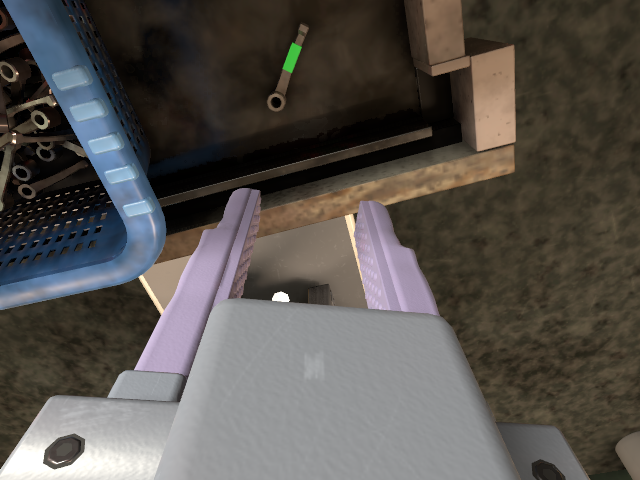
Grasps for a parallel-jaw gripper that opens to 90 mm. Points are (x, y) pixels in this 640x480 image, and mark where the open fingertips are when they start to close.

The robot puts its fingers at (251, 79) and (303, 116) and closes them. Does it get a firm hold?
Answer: Yes

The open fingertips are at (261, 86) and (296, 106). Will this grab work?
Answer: Yes

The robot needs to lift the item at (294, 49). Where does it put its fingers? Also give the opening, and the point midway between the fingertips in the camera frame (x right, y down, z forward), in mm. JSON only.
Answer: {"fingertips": [[272, 115], [311, 15]], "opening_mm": 87, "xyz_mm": [-25, -149, 345]}

